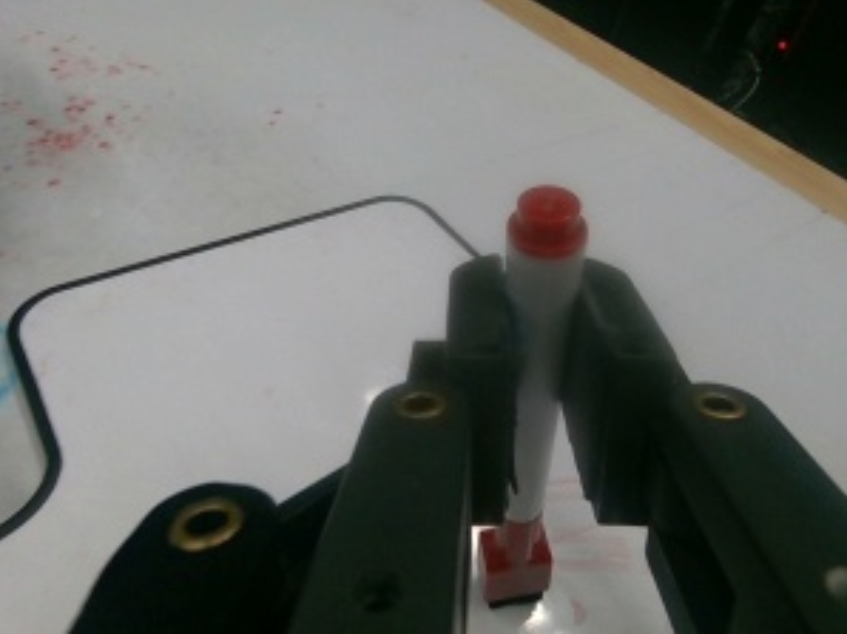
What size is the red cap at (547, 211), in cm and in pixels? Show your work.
Physical size ≈ 1.0 cm
Edges: (547, 186), (547, 257)
Apparent size = 257 - 186 = 71 px
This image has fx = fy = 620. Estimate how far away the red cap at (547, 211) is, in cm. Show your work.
Distance = focal length * physical size / apparent size = 620 * 1.0 / 71 = 8.7 cm
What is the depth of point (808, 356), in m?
0.258
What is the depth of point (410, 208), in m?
0.277
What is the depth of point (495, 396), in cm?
7.8
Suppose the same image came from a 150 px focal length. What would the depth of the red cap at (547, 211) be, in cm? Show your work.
Distance = focal length * physical size / apparent size = 150 * 1.0 / 71 = 2.1 cm
